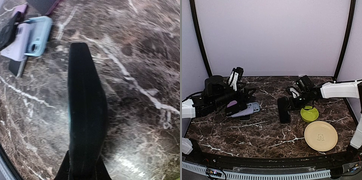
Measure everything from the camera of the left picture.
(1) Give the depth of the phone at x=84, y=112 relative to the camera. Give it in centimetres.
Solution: 4.3 centimetres.
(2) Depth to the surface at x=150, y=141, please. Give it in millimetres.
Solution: 134 millimetres.
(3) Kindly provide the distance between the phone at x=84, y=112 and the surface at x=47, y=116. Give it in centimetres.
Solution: 18.3 centimetres.
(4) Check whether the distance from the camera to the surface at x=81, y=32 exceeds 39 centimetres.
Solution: No.
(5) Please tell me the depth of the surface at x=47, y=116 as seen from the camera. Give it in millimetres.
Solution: 209 millimetres.
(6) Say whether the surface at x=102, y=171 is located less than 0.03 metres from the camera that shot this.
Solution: No.
